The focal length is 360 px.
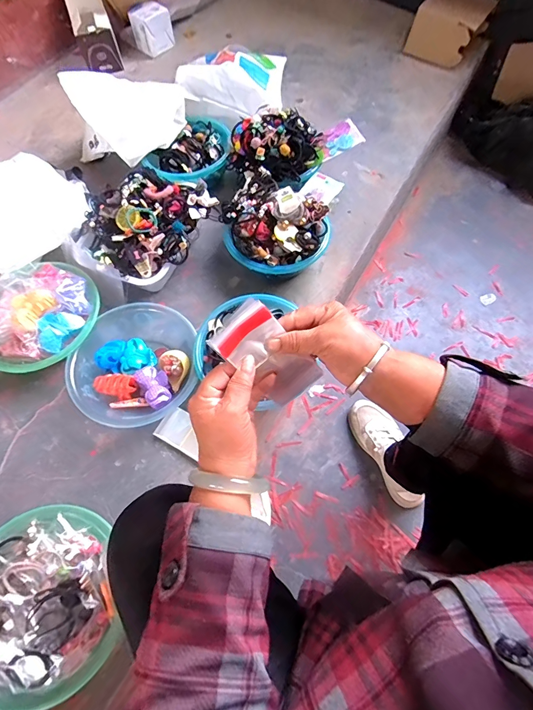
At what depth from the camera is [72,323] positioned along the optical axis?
2.219 feet

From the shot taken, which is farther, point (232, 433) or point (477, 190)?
point (477, 190)

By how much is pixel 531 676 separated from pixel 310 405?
2.251 feet

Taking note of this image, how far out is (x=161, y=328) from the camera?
2.435 feet

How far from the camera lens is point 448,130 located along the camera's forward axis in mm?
1224

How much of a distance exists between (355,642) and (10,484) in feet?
2.075

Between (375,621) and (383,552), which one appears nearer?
(375,621)

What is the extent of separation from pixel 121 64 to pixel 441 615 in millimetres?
1559

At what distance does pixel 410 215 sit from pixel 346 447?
759mm

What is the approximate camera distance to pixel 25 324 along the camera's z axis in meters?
0.630

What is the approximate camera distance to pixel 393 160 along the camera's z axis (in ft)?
3.126

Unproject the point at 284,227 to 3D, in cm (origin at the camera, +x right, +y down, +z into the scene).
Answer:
(3.7, -25.8, 72.0)

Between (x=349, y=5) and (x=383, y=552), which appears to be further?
(x=349, y=5)

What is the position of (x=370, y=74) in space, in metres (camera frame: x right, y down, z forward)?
(0.333, -0.901, 1.140)

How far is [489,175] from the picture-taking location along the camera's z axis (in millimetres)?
1199

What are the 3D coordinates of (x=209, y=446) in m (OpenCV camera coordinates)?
(-0.051, 0.082, 0.316)

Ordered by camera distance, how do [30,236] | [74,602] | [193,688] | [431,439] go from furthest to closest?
1. [30,236]
2. [74,602]
3. [431,439]
4. [193,688]

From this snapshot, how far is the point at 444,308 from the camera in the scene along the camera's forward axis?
3.227 ft

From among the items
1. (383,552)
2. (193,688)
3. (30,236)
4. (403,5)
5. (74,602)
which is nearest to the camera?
(193,688)

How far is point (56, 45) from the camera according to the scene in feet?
3.823

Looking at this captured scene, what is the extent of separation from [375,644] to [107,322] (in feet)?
2.172

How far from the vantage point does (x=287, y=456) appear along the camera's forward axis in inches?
32.24

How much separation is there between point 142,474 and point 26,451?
220 mm
